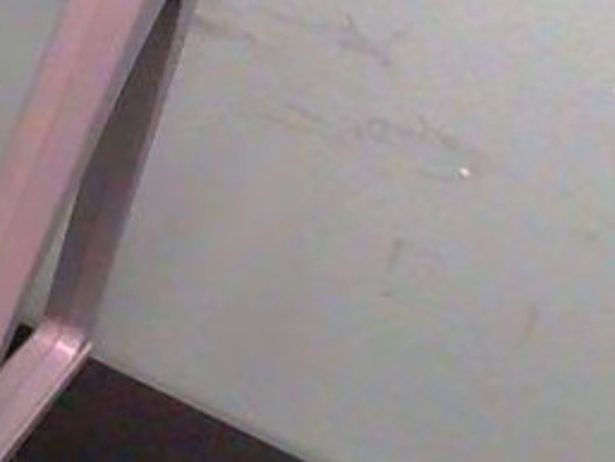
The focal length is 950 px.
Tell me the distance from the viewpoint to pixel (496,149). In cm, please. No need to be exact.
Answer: 40
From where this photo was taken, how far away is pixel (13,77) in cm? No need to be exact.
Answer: 41
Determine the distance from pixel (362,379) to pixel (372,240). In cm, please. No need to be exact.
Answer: 7
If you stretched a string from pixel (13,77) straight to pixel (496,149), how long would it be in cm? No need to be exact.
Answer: 21
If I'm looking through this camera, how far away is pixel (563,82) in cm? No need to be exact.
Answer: 39
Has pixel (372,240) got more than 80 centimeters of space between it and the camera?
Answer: No.
